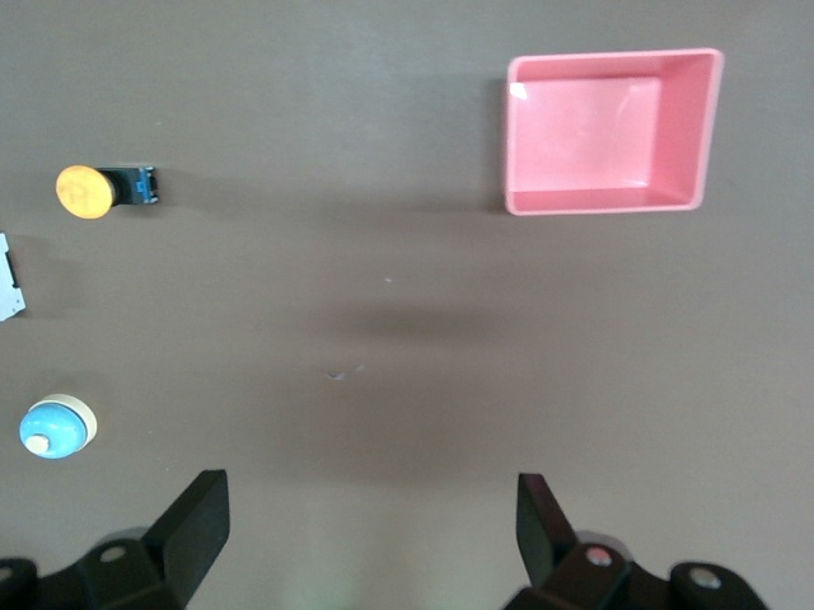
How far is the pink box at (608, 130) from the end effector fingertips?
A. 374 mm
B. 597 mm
A
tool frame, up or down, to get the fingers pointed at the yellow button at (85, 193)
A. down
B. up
B
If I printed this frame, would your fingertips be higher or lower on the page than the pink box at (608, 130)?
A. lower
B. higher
A
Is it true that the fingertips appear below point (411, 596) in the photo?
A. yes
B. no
B
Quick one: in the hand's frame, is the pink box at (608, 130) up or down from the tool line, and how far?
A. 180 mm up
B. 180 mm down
A
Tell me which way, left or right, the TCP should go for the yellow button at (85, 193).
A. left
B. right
A
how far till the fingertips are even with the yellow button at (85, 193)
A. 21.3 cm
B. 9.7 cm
A
